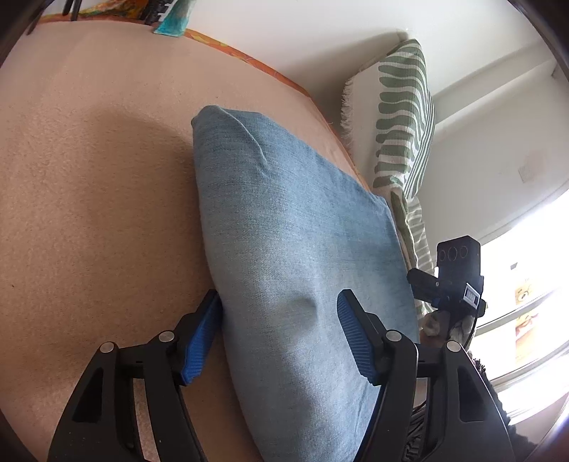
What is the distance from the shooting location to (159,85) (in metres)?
0.169

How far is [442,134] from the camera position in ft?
3.071

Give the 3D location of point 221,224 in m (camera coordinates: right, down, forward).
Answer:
(-0.034, -0.006, 0.122)

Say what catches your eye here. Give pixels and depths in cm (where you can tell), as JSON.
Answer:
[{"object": "green-striped towel", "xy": [404, 117], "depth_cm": 47.1}, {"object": "peach blanket", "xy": [89, 178]}]

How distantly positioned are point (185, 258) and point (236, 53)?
47.1 centimetres

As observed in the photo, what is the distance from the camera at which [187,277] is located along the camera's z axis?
5.09 inches

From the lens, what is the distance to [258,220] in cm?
12.7

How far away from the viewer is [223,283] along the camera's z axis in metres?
0.116

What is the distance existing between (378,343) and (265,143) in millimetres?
141

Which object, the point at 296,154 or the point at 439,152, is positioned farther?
the point at 439,152

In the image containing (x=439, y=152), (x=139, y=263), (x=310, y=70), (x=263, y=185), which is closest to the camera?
(x=139, y=263)

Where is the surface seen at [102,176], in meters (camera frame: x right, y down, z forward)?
(-0.121, -0.040, 0.108)

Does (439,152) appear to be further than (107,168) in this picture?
Yes

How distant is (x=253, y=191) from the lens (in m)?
0.130

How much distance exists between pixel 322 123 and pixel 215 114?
0.422 meters

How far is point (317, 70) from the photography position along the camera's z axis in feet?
1.660

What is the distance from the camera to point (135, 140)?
13.4 centimetres

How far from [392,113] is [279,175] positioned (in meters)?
0.567
